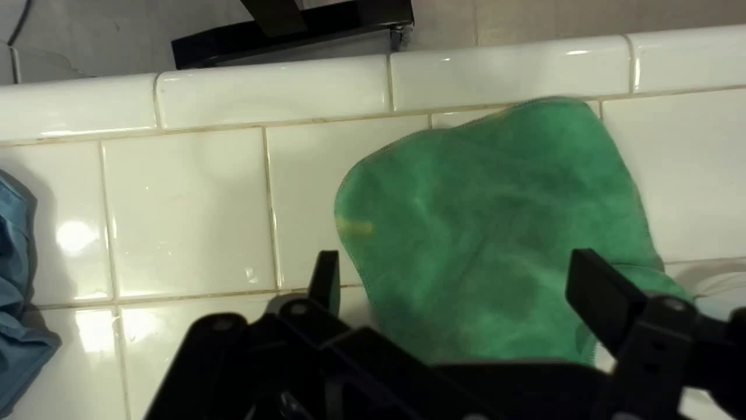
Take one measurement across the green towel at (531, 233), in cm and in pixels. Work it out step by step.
Physical size ≈ 19.2 cm
Opposite edges: (371, 307), (635, 187)
Size in the image = √((635 − 371)² + (307 − 187)²) = 290 px
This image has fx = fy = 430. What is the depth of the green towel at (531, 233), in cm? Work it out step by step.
Distance = focal length × physical size / size in the image = 430 × 19.2 / 290 = 28.5 cm
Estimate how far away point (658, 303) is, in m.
0.118
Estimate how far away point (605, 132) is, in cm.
28.1
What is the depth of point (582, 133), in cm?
28.1
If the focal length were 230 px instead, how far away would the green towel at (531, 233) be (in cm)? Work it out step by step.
Distance = focal length × physical size / size in the image = 230 × 19.2 / 290 = 15.2 cm
